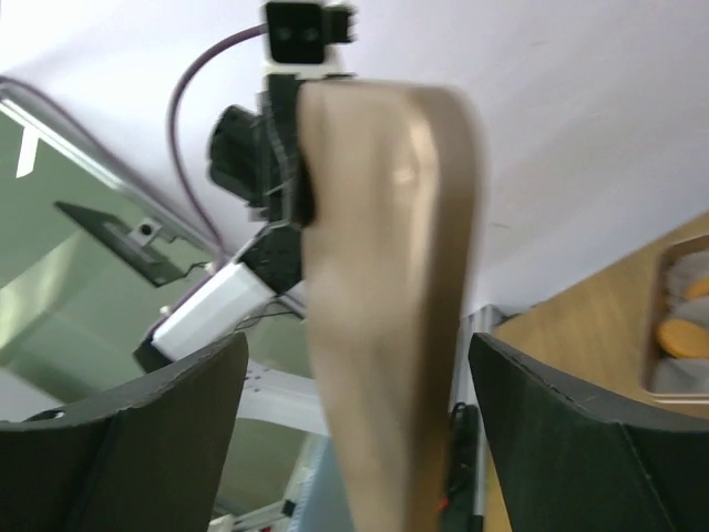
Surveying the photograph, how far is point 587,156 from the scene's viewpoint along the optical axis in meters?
0.581

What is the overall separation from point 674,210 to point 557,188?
15.5cm

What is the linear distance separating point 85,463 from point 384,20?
593 mm

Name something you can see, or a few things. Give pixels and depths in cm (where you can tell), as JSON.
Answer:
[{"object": "box", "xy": [651, 353], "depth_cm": 43.5}, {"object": "lid", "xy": [388, 277]}]

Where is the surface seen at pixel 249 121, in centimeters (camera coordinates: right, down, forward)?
(-9.3, -12.6, 36.7)

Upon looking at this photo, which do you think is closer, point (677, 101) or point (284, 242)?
point (284, 242)

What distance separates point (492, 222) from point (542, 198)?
0.271 ft

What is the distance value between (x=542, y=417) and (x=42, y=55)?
87.7cm

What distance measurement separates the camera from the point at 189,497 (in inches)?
4.05

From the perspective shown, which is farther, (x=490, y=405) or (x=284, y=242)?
(x=284, y=242)

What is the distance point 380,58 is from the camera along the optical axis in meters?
0.574

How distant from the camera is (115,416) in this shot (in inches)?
2.90

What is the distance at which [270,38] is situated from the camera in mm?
296

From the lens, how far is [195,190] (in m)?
0.761

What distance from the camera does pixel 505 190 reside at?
2.119ft

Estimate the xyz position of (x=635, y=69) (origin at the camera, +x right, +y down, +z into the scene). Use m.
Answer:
(0.324, -0.235, 0.503)

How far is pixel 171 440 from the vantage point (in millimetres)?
94
